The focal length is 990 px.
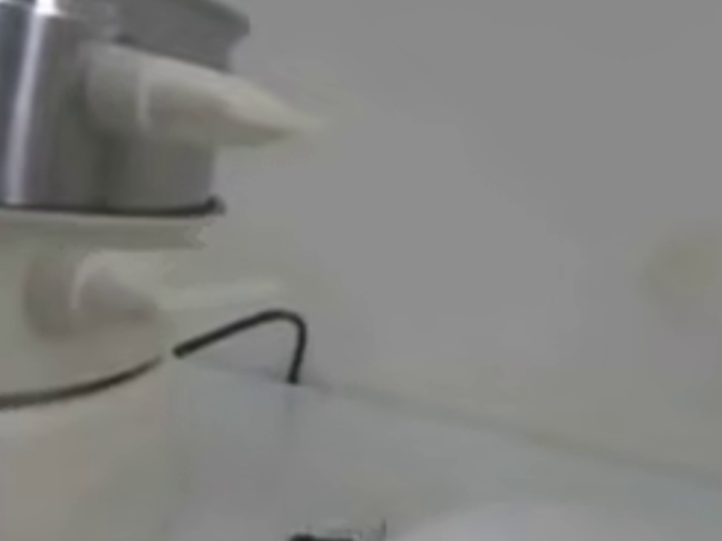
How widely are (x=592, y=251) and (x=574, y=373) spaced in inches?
3.45

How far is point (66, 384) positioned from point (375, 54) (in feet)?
1.377

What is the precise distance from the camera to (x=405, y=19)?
0.681 meters

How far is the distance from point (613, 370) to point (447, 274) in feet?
0.444

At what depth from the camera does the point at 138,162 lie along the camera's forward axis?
32.6cm

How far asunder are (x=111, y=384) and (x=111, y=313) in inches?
1.84

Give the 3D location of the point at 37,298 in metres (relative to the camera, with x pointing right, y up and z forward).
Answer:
(-0.091, -0.009, 0.304)

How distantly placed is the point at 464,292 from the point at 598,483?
0.165 metres

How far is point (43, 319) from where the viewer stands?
0.308 m

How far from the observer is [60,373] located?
1.054 ft

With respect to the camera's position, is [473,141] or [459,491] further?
[473,141]

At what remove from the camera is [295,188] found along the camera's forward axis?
2.338 ft

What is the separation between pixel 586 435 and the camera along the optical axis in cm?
68.5

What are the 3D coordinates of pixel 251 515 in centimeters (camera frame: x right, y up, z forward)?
(-5.1, -11.9, 49.0)

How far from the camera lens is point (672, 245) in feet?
2.152

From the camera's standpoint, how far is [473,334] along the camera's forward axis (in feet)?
2.283

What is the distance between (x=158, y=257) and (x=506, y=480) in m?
0.326

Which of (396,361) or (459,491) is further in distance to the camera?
(396,361)

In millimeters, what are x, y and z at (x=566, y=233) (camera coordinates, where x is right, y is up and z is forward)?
(143, 26, 672)

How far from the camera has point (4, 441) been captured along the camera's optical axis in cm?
31.2

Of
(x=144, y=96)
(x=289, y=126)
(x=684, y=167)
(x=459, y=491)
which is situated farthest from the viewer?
(x=684, y=167)

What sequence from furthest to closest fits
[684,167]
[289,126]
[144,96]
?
[684,167]
[289,126]
[144,96]
